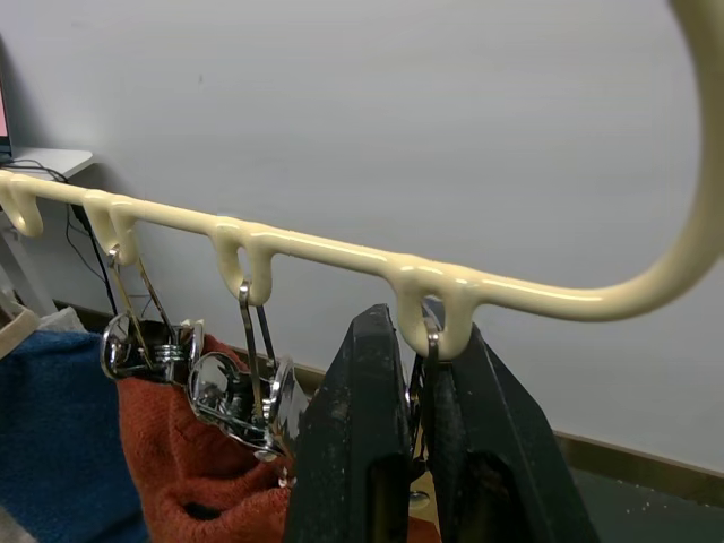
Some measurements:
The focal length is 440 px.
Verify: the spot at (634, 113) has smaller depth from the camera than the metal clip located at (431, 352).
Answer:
No.
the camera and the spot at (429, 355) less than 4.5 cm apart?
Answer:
No.
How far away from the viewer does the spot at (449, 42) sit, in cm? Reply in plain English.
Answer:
The spot at (449, 42) lies at roughly 56.2 cm from the camera.
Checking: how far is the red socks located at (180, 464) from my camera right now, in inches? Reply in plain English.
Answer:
Looking through the camera, the red socks located at (180, 464) is about 4.5 in away.
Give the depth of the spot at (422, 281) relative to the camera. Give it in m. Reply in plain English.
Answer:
The spot at (422, 281) sits 0.073 m from the camera.
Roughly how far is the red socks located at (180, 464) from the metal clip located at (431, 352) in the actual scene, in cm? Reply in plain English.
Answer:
Taking depth into account, the red socks located at (180, 464) and the metal clip located at (431, 352) are 8.1 cm apart.
